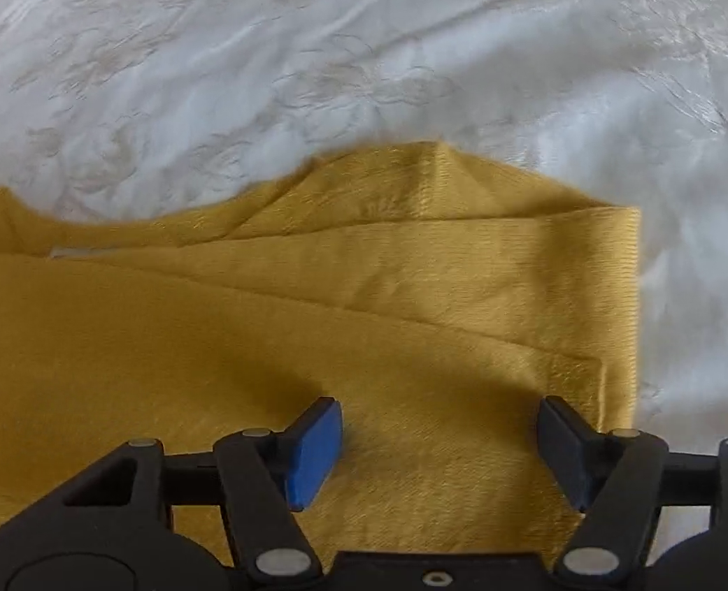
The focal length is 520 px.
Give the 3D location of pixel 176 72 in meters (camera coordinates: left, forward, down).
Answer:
(0.097, 0.233, -0.110)

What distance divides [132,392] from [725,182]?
217 mm

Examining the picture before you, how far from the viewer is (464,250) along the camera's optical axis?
153 mm

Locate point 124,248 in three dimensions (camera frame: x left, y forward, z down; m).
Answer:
(0.097, 0.195, -0.019)

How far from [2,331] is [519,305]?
0.694 feet

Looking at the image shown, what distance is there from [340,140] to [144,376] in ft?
0.359

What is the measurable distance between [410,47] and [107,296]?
0.157 m

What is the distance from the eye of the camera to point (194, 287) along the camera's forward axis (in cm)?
17.5

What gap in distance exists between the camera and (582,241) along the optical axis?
5.77 inches

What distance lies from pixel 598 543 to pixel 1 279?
0.256m

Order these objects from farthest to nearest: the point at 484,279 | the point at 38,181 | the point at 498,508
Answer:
the point at 38,181
the point at 484,279
the point at 498,508

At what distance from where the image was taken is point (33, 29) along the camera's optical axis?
0.325m

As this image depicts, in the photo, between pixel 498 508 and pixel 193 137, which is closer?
pixel 498 508

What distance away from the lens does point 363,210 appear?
0.169 m

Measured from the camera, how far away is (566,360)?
0.136 m

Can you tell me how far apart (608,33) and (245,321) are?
18.5 cm

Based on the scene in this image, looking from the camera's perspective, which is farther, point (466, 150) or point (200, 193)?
point (200, 193)

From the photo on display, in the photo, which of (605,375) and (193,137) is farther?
(193,137)

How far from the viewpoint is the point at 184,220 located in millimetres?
191

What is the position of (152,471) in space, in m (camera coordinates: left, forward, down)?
(0.038, 0.082, 0.030)

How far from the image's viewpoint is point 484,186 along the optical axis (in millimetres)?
159

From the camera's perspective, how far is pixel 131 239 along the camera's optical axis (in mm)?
195

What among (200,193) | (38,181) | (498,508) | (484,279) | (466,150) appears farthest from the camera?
(38,181)
